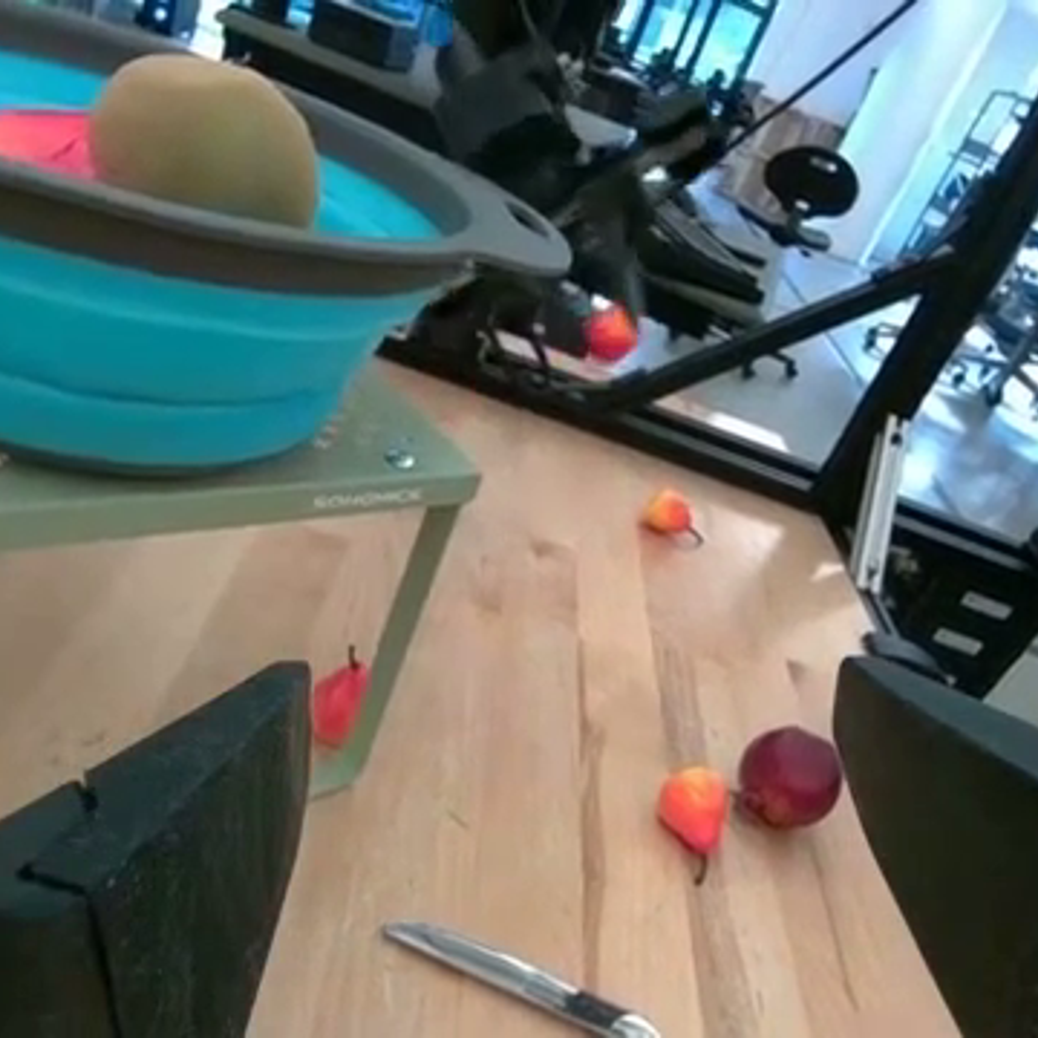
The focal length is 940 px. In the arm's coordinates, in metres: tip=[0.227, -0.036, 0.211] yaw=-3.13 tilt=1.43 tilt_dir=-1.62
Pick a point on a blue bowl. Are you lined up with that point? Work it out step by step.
Blue bowl: at (119, 330)
Where the gripper would land if it went straight down: below the picture
Gap right in the picture: about -0.084 m
Gap up in the picture: about 0.100 m
Picture right, in the arm's axes = (cos(yaw), sin(yaw)) = (cos(-3.13), sin(-3.13)) = (-1.000, -0.012)
Picture up, in the arm's axes = (-sin(yaw), cos(yaw)) = (0.012, -1.000)
Move = gap right * picture right + gap up * picture up = -0.084 * (-1.000, -0.012) + 0.100 * (0.012, -1.000) = (0.085, -0.099) m
Goal = tip + move = (0.227, -0.036) + (0.085, -0.099) = (0.312, -0.135) m
Distance to move = sqrt(0.085^2 + (-0.099)^2) = 0.130 m
Lined up (within 0.02 m)? 0.130 >= 0.02, so no
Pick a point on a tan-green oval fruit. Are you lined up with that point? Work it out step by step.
Tan-green oval fruit: at (203, 142)
Where the gripper would land if it went straight down: below the picture
Gap right in the picture: about -0.084 m
Gap up in the picture: about 0.141 m
Picture right, in the arm's axes = (cos(yaw), sin(yaw)) = (cos(-3.13), sin(-3.13)) = (-1.000, -0.012)
Picture up, in the arm's axes = (-sin(yaw), cos(yaw)) = (0.012, -1.000)
Move = gap right * picture right + gap up * picture up = -0.084 * (-1.000, -0.012) + 0.141 * (0.012, -1.000) = (0.086, -0.140) m
Goal = tip + move = (0.227, -0.036) + (0.086, -0.140) = (0.313, -0.176) m
Distance to move = sqrt(0.086^2 + (-0.140)^2) = 0.164 m
Lined up (within 0.02 m)? 0.164 >= 0.02, so no
